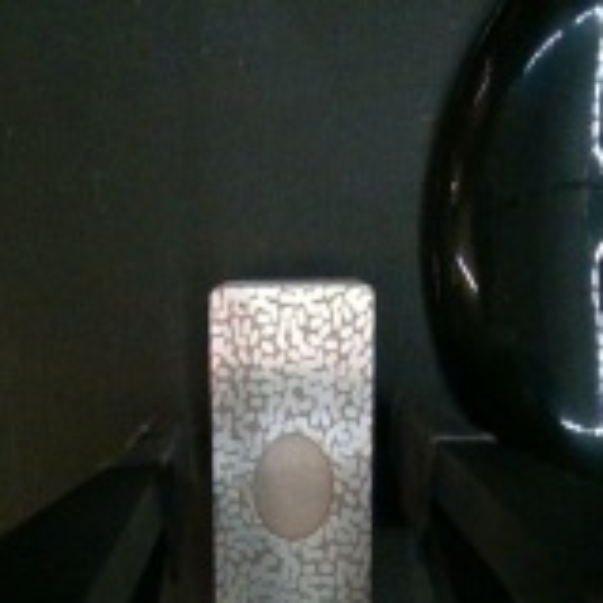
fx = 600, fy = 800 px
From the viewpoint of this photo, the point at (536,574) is 8 centimeters away.
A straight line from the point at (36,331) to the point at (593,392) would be 14 centimeters long.
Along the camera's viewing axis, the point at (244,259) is 15 centimeters out.
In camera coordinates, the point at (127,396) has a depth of 15 centimeters.
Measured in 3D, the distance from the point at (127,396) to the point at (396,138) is 8 centimeters.
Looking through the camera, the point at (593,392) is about 14 centimeters away.
